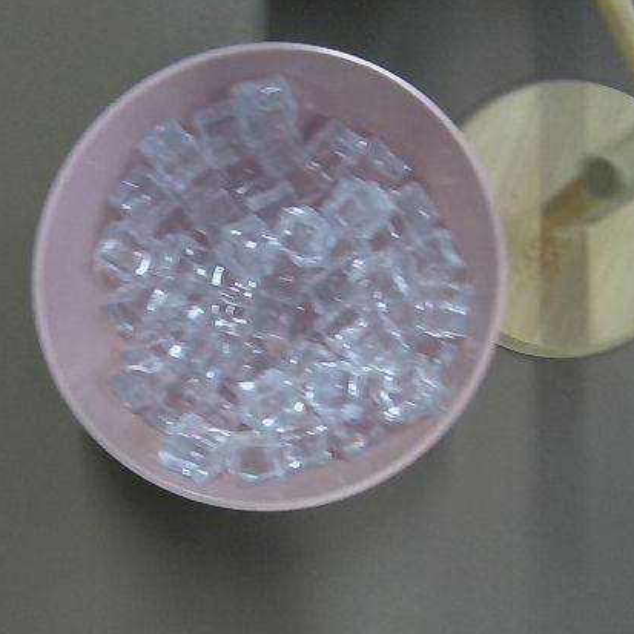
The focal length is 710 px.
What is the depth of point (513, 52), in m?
0.40
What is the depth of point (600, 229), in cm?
38.1
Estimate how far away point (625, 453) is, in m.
0.39
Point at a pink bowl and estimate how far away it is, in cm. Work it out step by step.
Position in the image: (338, 86)
Endpoints: (33, 277), (504, 277)
Size in pixels = 504 - 33 = 471 px
Actual size ~ 20.0 cm
Depth = focal length * actual size / size in pixels = 710 * 20.0 / 471 = 30.1 cm
